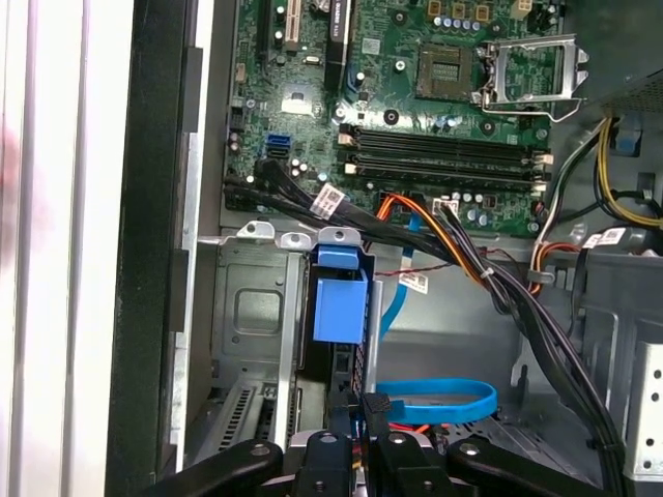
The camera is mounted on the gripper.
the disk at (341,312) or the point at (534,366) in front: the disk at (341,312)
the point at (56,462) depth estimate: 15.2 centimetres
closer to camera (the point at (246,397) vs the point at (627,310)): the point at (627,310)
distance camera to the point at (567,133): 32.9 centimetres
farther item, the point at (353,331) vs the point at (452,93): the point at (452,93)
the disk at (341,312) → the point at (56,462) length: 12.2 centimetres
